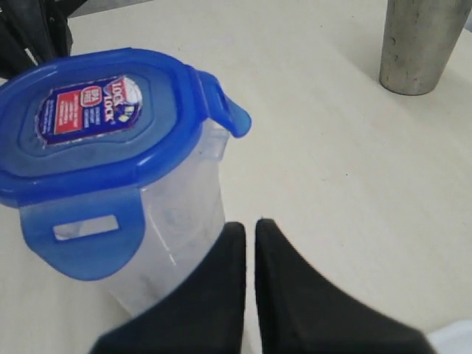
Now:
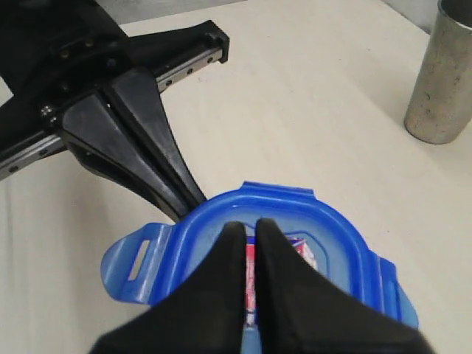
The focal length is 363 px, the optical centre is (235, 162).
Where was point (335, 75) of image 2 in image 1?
[315, 41]
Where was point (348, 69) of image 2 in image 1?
[329, 35]
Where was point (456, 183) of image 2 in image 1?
[429, 130]
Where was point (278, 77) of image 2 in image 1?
[257, 46]
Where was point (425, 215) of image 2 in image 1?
[390, 160]
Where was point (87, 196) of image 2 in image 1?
hidden
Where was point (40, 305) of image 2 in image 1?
out of view
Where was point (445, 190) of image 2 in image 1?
[416, 137]
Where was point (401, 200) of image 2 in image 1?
[367, 147]
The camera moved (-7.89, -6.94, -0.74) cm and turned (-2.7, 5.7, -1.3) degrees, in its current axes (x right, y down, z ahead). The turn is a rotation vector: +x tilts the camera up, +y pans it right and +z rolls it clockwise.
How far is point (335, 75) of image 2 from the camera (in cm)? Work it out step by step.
In image 1: (315, 41)
Lens distortion: small
Corrected for the turn = (315, 41) rotated by (2.7, -5.7, 1.3) degrees = (282, 25)
Shift in x = 282 - 335 = -53 px
Pixels from centre = 282 - 235 = 47 px
Depth = (focal length * move right - pixels from centre * move ahead) / shift = (363 * (-7.89) - 47 * (-0.74)) / (-53) = (-2864.07 - (-34.78)) / (-53) = -2829.29 / (-53) = 53.4 cm
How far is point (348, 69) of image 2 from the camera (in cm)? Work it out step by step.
In image 1: (329, 35)
Lens distortion: small
Corrected for the turn = (329, 35) rotated by (2.7, -5.7, 1.3) degrees = (296, 20)
Shift in x = 296 - 348 = -52 px
Pixels from centre = 296 - 235 = 61 px
Depth = (focal length * move right - pixels from centre * move ahead) / shift = (363 * (-7.89) - 61 * (-0.74)) / (-52) = (-2864.07 - (-45.14)) / (-52) = -2818.93 / (-52) = 54.2 cm
